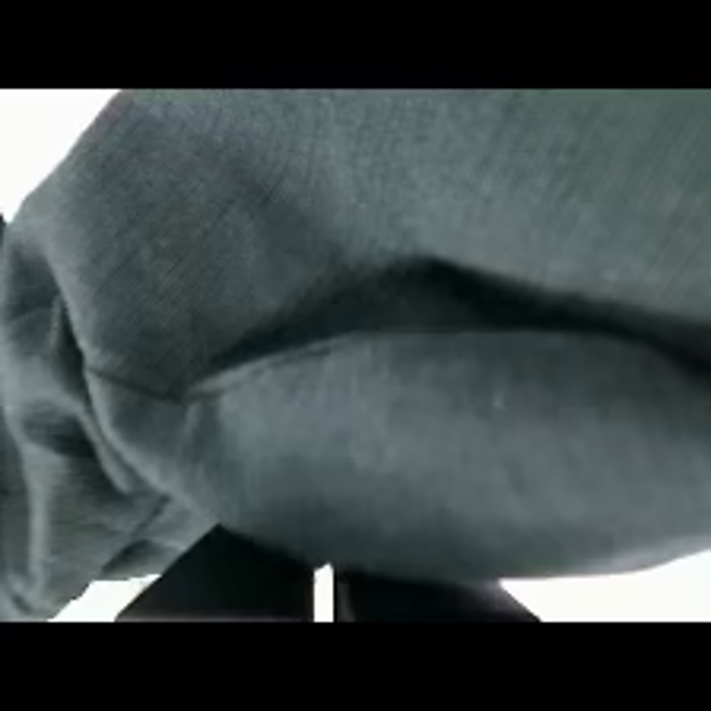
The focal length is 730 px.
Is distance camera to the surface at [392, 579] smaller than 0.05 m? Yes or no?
no
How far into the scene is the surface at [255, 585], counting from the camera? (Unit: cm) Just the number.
10.4
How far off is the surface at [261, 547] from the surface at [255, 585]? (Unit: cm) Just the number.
1.3
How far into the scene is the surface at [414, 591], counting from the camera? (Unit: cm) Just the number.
10.3
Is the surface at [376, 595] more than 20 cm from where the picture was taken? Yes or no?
no
